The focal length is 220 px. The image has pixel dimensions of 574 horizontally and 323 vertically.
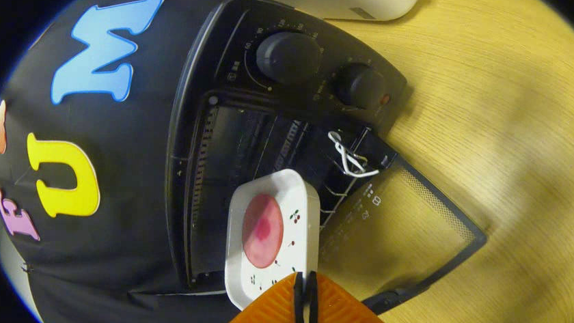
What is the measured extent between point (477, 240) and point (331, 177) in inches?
6.55

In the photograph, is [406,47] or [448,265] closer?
[448,265]

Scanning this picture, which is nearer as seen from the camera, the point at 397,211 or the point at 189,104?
the point at 189,104

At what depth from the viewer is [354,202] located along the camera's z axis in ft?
0.826

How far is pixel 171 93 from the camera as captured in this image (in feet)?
1.582

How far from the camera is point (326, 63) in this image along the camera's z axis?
13.9 centimetres

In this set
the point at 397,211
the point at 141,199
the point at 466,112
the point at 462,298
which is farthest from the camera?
the point at 141,199

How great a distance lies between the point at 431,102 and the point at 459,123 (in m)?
0.041

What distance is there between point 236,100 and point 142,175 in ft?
1.822

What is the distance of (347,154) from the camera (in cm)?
19.1

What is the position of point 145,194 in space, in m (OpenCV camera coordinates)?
(-0.426, 0.096, 0.550)

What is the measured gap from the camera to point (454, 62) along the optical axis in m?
0.152

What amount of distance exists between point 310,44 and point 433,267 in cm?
22.2

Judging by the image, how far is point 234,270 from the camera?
208 mm

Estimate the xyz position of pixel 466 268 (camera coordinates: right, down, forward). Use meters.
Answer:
(0.144, 0.096, 0.112)

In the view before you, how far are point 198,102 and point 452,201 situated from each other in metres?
0.210

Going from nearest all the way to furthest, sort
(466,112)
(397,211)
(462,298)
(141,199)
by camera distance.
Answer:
(462,298), (466,112), (397,211), (141,199)

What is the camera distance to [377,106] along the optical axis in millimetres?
182

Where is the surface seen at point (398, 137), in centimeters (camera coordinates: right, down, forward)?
(11.6, -3.2, 21.1)

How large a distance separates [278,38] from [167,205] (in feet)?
0.531

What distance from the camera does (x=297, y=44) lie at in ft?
0.376

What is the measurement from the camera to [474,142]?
0.134 meters
